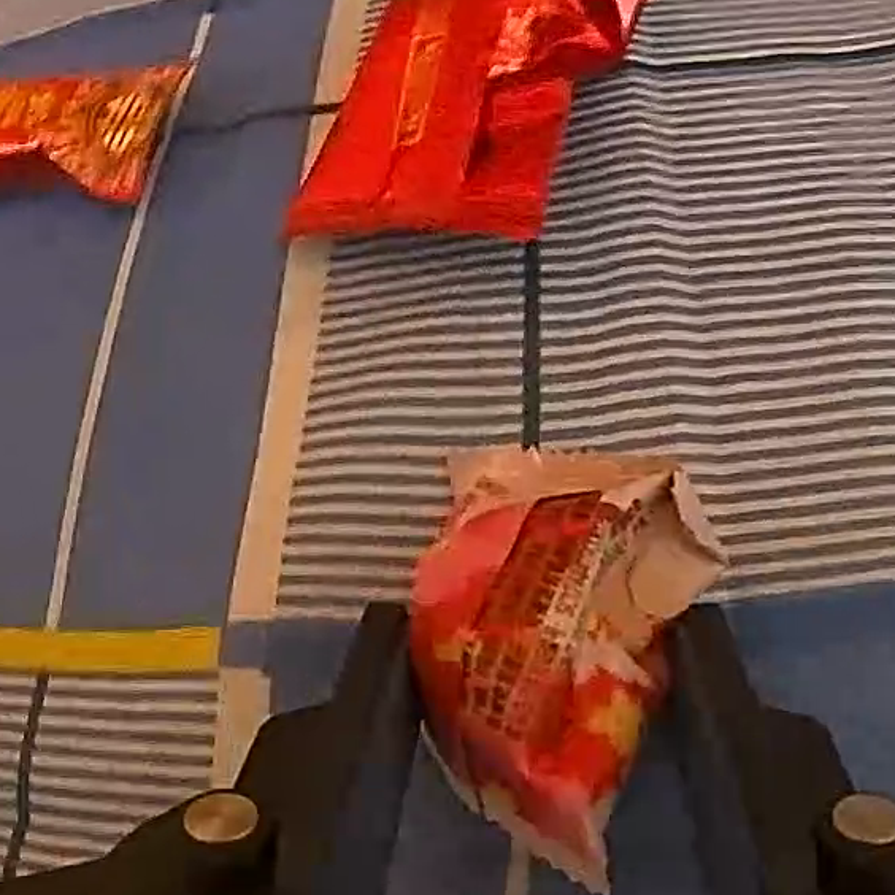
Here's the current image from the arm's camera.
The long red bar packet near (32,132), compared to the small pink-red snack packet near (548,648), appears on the left side in the image.
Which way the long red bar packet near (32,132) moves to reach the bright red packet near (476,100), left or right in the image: right.
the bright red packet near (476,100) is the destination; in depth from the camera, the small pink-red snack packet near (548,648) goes farther
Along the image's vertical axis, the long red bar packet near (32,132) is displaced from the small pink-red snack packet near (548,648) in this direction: up.
